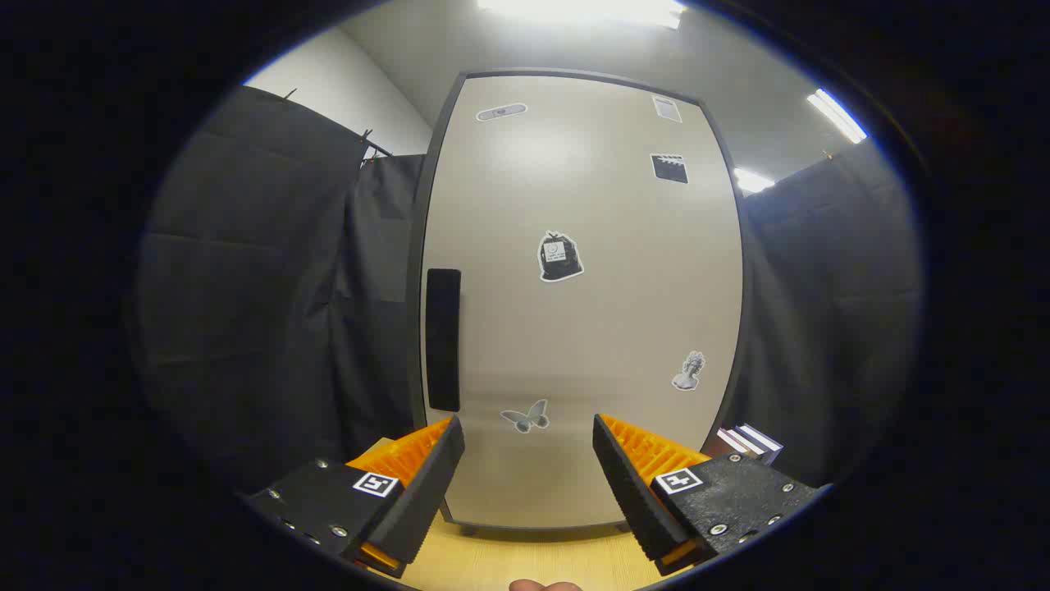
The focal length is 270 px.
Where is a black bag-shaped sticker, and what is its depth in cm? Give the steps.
Pixel: (560, 257)
Endpoints: (538, 258), (578, 254)
Size in the image = √((578 − 538)² + (258 − 254)²) = 40 px
Real size ≈ 3.8 cm
Depth = focal length × real size ÷ size in the image = 270 × 3.8 ÷ 40 = 25.6 cm
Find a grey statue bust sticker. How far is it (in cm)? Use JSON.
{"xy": [689, 370], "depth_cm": 25.2}
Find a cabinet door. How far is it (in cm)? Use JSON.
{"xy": [574, 312], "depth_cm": 24.9}
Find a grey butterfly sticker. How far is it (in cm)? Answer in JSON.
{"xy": [526, 417], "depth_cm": 26.0}
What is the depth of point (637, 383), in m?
0.25
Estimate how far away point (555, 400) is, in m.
0.26
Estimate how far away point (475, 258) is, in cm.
24.7
